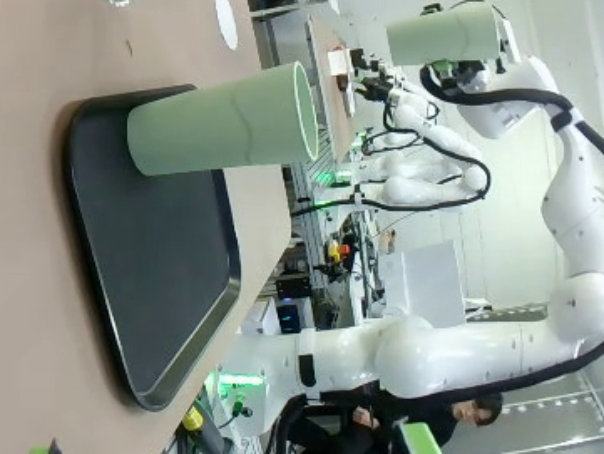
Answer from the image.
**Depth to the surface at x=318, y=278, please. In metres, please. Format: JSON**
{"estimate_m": 2.54}

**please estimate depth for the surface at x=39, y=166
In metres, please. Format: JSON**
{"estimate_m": 0.39}

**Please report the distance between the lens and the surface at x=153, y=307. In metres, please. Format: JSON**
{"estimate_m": 0.52}

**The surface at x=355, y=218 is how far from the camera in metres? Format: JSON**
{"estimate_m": 2.91}

